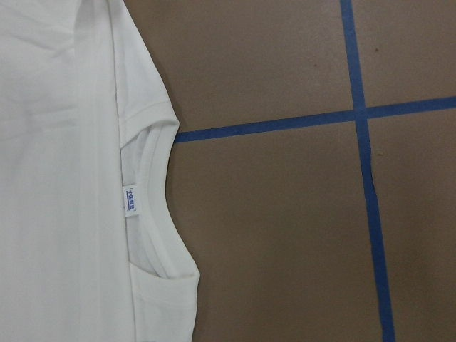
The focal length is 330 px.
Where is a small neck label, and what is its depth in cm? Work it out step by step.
Position in the image: (130, 192)
Edges: (129, 185), (132, 215)
Apparent size = √((132 − 129)² + (215 − 185)²) = 30 px
True size ≈ 2.9 cm
Depth = focal length × true size / apparent size = 330 × 2.9 / 30 = 31.9 cm
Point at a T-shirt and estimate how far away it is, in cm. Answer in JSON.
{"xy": [98, 267], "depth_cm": 31.3}
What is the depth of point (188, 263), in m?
0.297
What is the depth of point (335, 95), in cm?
29.8
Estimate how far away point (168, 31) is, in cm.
34.3
